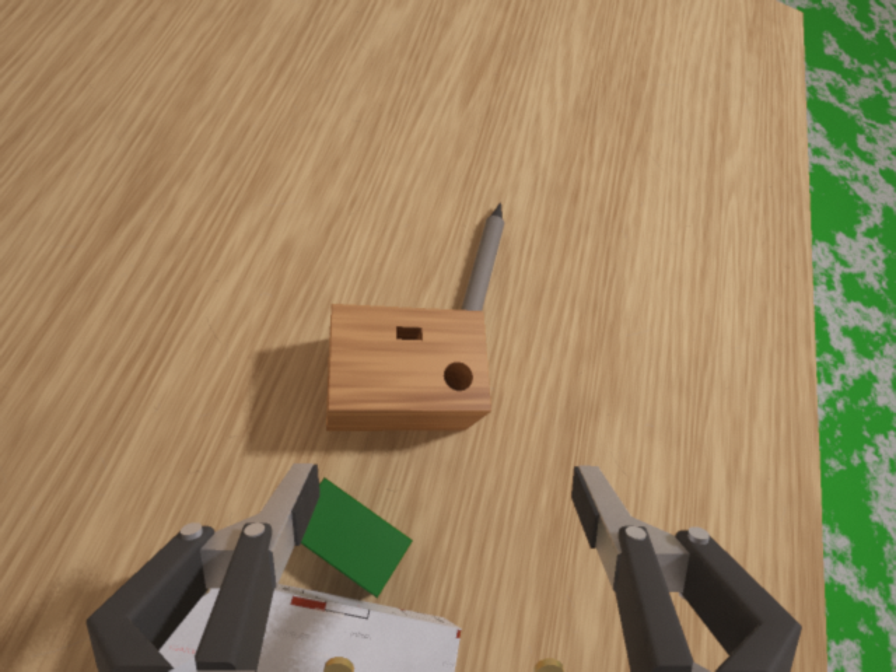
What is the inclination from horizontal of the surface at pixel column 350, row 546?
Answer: 0 deg.
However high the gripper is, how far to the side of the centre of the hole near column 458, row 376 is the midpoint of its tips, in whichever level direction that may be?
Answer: 5.8 cm.
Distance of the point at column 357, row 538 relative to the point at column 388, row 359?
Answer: 8.1 cm.
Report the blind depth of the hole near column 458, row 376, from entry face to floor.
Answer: 2.8 cm.
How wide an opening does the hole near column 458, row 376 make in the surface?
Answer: 1.4 cm.
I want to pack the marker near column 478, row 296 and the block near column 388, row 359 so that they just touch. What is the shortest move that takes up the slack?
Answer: 0.4 cm.
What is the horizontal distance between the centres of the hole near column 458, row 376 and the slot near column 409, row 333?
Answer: 3.1 cm.
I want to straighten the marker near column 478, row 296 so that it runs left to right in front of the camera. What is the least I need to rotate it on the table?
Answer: 75 deg.
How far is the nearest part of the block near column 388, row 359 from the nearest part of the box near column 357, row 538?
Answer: 2.5 cm.
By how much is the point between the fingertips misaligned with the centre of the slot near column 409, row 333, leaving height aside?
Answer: 7.3 cm.
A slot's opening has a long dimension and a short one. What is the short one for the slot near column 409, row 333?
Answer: 0.7 cm.
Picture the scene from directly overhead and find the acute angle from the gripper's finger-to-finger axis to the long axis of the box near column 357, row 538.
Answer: 32 deg.
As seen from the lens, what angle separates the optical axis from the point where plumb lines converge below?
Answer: 25 deg.
